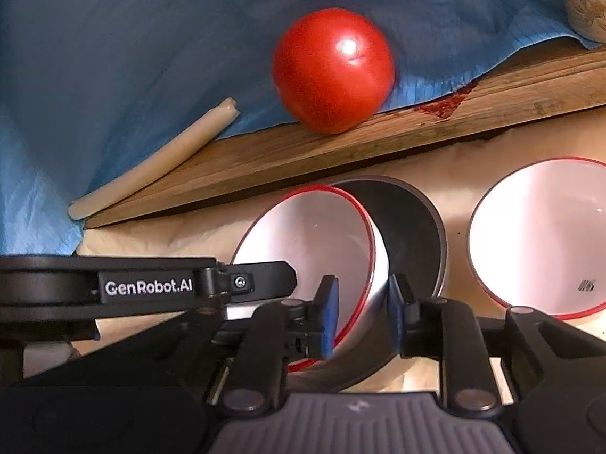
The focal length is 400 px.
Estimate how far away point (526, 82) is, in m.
0.192
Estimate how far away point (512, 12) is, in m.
0.214
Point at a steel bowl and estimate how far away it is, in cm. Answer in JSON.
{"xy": [409, 220], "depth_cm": 18.7}
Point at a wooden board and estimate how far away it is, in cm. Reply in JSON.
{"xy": [515, 102], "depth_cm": 18.5}
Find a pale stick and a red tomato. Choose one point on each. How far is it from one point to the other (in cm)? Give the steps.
Pale stick: at (158, 161), depth: about 31.4 cm
Red tomato: at (334, 71), depth: about 20.4 cm
Difference in the image plane: about 16.7 cm
Depth difference = 31.4 - 20.4 = 11.0 cm
Distance = sqrt(difference in the image plane^2 + depth difference^2) = sqrt(16.7^2 + 11.0^2) = 20.0 cm
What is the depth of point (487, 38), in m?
0.224
